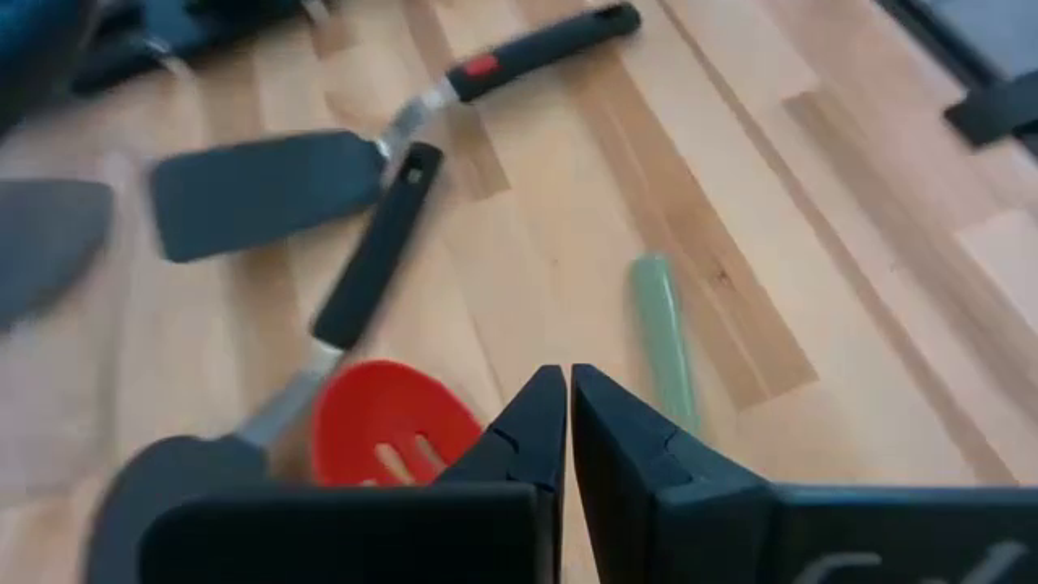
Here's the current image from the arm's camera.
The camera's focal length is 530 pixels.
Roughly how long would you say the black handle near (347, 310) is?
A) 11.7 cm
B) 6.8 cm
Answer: A) 11.7 cm
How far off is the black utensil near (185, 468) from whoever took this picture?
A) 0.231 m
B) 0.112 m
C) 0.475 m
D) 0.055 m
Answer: A) 0.231 m
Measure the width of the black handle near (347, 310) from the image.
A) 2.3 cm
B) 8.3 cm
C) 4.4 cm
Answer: A) 2.3 cm
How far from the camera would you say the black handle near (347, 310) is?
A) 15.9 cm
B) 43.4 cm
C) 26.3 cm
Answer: C) 26.3 cm
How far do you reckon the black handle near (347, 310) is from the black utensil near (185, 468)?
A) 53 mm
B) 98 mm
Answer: B) 98 mm
